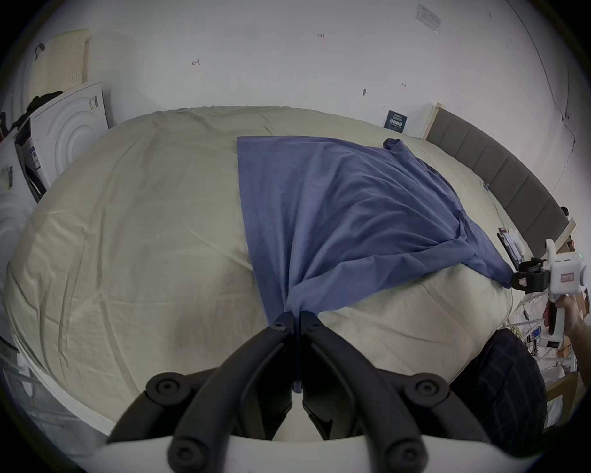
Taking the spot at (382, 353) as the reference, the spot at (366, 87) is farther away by 65.4 cm.
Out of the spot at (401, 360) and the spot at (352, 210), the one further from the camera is the spot at (352, 210).
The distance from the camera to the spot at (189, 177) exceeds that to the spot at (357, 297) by 9.3 cm.
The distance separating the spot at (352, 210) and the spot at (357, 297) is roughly 13.0 cm.
